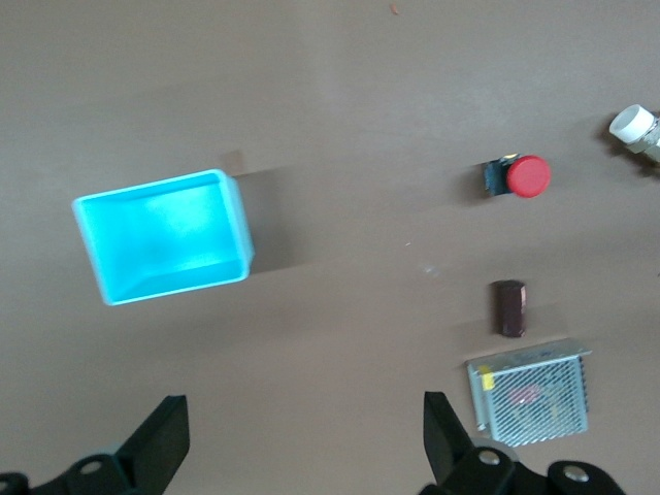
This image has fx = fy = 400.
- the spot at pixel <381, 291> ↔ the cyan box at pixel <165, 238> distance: 25.3 cm.
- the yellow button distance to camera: Not in this picture.
